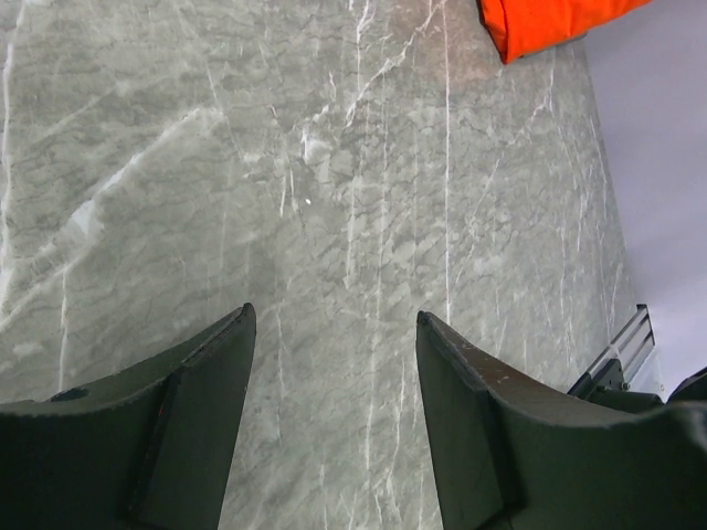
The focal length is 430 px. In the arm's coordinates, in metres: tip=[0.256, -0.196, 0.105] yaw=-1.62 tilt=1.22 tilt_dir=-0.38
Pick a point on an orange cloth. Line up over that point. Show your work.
Orange cloth: pixel (524, 27)
Where the gripper would land: (216, 330)
Offset right in the image ≈ 0.280 m
Offset up in the image ≈ 0.319 m
Image right, in the arm's axes = (cos(yaw), sin(yaw)) = (cos(-1.62), sin(-1.62)) = (-0.049, -0.999)
Image up, in the arm's axes = (-sin(yaw), cos(yaw)) = (0.999, -0.049)
Move = offset right × image right + offset up × image up = 0.280 × (-0.049, -0.999) + 0.319 × (0.999, -0.049) = (0.305, -0.295) m
Target = tip + move = (0.256, -0.196) + (0.305, -0.295) = (0.561, -0.491) m
Length of the move = √(0.305² + (-0.295)²) = 0.424 m
Lined up already (within 0.02 m)? 0.424 ≥ 0.02, so no
